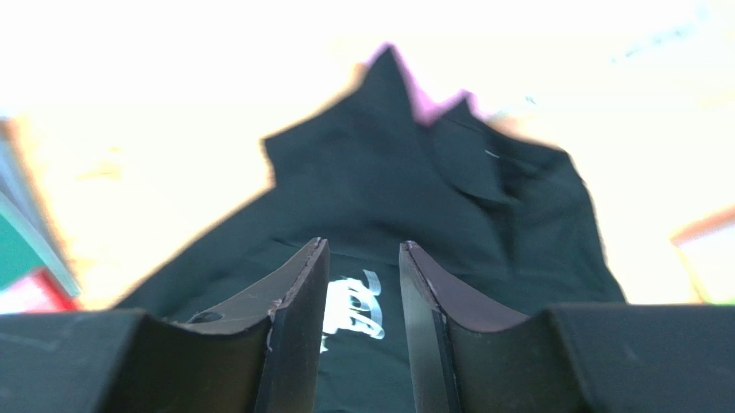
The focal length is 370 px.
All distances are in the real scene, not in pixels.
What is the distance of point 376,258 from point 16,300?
23.52 inches

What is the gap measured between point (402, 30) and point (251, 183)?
0.234 meters

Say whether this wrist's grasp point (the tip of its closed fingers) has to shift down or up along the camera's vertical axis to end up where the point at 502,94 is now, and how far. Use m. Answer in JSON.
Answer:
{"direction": "up", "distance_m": 0.103}

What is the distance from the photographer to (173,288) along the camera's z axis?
1.569ft

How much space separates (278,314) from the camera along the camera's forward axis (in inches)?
3.04

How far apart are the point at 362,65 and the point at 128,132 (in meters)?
0.331

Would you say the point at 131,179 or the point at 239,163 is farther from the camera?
the point at 131,179

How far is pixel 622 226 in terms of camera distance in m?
0.302

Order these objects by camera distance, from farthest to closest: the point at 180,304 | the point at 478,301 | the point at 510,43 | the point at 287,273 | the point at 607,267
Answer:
the point at 180,304
the point at 607,267
the point at 510,43
the point at 287,273
the point at 478,301

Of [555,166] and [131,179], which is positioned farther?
[131,179]

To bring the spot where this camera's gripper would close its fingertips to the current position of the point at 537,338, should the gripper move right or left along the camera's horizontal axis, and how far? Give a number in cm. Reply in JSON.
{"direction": "right", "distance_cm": 1.8}

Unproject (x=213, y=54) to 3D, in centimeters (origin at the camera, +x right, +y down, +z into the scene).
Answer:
(-16.7, -17.0, 41.4)

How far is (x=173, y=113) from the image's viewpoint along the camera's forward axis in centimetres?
44.8

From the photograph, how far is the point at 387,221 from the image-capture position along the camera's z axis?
1.205 feet

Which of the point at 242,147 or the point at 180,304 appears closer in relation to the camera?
the point at 242,147

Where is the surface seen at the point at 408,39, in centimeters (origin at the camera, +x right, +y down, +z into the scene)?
(3.7, -13.4, 29.8)

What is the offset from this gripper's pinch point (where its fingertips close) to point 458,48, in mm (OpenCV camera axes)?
(75, -139, 137)

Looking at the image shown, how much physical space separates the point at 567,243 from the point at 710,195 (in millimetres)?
103

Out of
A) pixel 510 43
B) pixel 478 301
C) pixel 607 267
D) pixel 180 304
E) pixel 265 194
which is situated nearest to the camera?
pixel 478 301

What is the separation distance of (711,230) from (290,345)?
13.55 inches

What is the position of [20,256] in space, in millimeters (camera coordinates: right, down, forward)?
(-522, 78, 559)

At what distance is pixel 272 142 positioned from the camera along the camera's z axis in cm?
40.5

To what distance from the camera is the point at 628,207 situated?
298 mm

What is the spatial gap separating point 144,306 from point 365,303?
0.314 meters

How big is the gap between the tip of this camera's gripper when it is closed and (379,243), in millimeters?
227

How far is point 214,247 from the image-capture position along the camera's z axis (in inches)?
17.80

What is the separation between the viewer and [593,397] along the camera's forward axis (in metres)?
0.030
